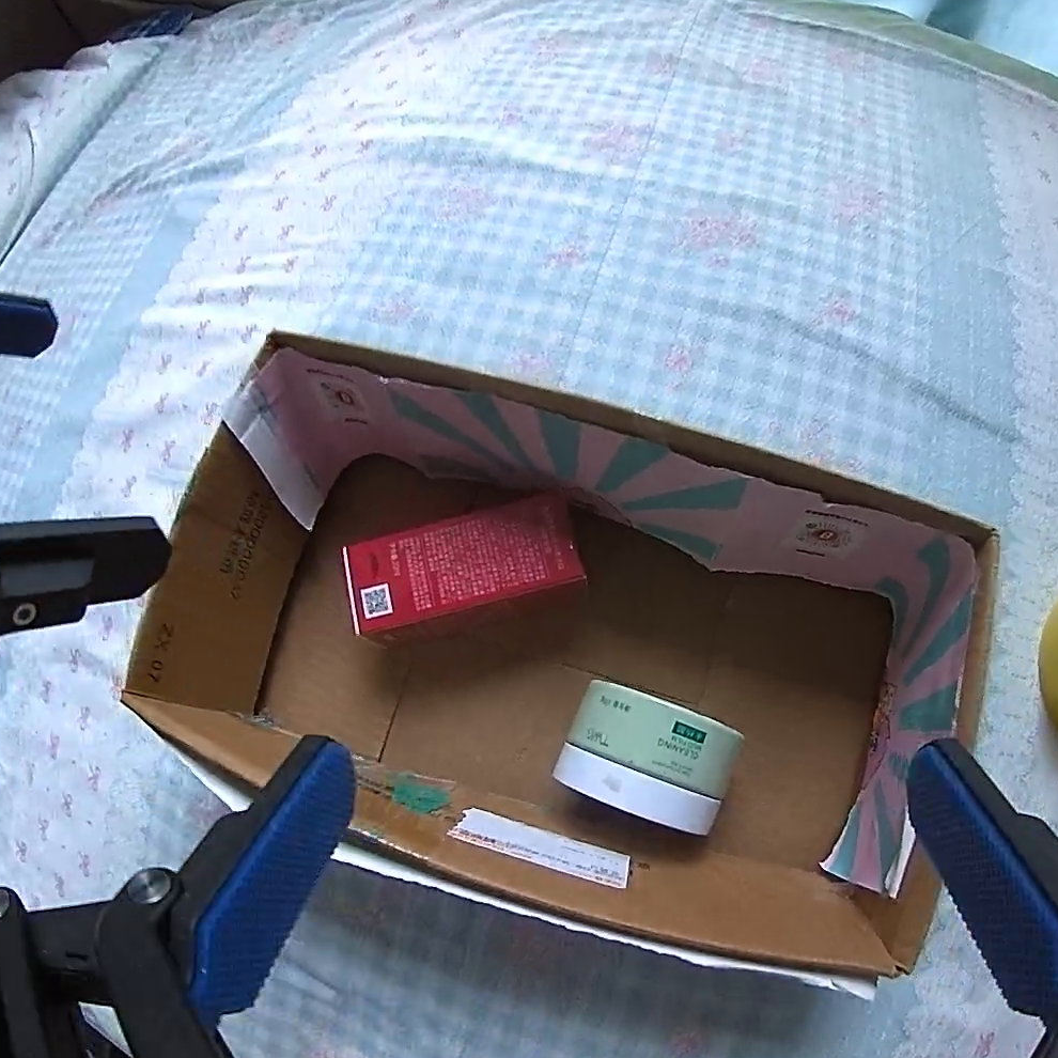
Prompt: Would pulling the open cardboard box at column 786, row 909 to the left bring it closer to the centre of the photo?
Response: yes

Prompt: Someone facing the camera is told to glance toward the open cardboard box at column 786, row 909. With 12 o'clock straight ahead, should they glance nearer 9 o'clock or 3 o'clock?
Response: 9 o'clock

